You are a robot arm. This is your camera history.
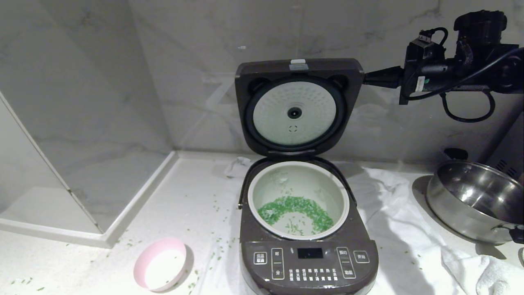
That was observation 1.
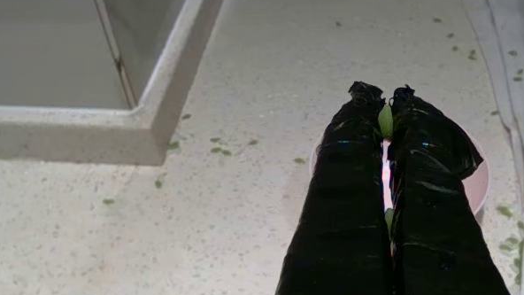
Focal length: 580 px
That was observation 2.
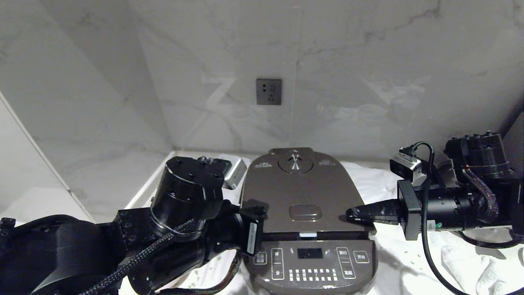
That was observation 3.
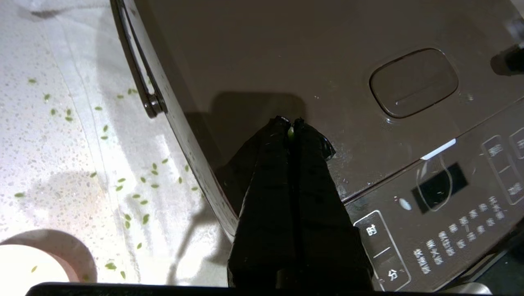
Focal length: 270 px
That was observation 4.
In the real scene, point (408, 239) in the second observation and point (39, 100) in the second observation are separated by 16.2 inches, point to point.
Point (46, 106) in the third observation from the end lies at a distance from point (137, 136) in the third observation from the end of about 2.9 inches.
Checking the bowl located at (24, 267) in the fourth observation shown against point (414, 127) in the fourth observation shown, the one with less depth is point (414, 127) in the fourth observation shown.
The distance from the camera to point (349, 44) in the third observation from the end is 22.5 inches.
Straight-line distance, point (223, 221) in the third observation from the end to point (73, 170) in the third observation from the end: 5.3 inches.
